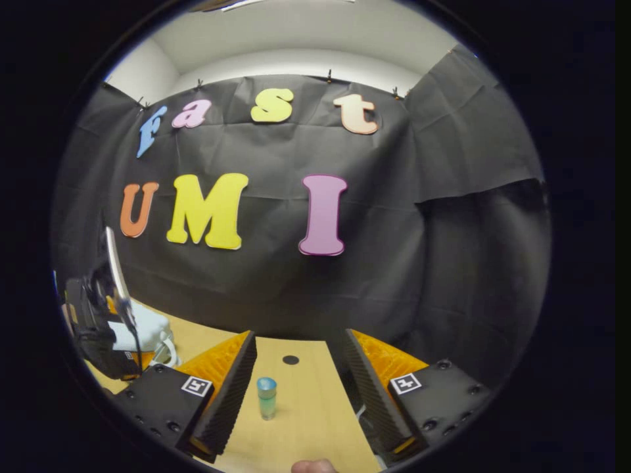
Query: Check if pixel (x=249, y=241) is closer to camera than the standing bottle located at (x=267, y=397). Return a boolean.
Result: false
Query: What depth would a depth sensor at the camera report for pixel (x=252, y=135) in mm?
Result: 845 millimetres
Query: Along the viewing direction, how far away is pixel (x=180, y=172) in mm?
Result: 810 millimetres
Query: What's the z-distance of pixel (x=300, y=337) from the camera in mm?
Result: 791 millimetres
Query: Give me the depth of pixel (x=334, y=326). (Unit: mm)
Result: 805 millimetres
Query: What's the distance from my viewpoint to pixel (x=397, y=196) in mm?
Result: 887 millimetres
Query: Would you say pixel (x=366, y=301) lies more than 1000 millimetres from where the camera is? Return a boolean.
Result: false
